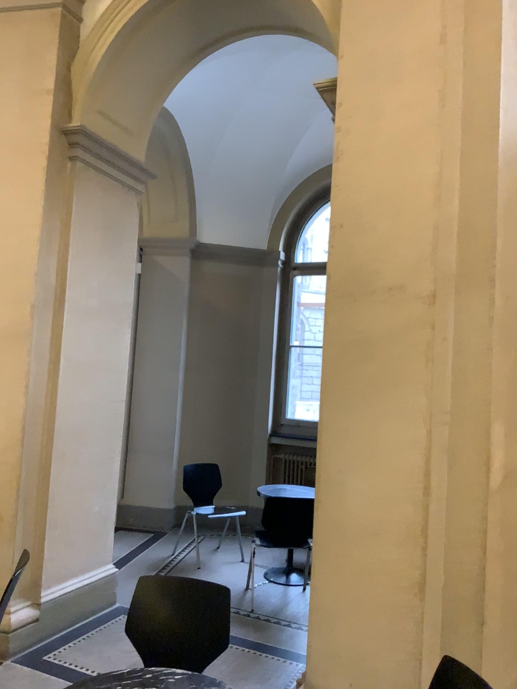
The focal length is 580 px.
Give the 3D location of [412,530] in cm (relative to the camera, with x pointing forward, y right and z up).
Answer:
(236, 62, -77)

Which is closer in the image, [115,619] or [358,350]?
[358,350]

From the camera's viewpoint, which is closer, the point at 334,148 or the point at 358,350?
the point at 358,350

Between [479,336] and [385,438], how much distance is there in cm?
59

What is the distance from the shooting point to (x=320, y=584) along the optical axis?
102 inches

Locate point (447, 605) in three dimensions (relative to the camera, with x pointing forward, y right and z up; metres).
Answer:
(2.43, 0.79, -1.11)

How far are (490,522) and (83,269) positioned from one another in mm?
2857

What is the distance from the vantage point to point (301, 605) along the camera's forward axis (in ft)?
13.9

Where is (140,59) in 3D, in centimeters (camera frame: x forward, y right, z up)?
(390, -81, 192)

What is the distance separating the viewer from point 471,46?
8.27 feet

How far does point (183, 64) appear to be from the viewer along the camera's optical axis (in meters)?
4.12

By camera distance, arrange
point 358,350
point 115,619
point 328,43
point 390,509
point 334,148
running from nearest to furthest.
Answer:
point 390,509, point 358,350, point 334,148, point 328,43, point 115,619

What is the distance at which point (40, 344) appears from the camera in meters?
3.51

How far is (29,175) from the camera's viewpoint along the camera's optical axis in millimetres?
3600

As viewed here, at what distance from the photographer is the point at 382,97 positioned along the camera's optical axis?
2.65 metres

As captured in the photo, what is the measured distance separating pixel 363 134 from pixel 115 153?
6.65ft

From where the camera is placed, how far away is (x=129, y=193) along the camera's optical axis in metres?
4.24

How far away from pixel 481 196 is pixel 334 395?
1.08 m

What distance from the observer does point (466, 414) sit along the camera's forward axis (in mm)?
2459

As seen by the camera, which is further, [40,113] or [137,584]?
[40,113]

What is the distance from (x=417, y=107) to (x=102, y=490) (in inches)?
124

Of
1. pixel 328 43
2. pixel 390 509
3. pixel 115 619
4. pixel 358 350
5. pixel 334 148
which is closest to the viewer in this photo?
pixel 390 509

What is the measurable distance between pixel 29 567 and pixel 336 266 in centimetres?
256
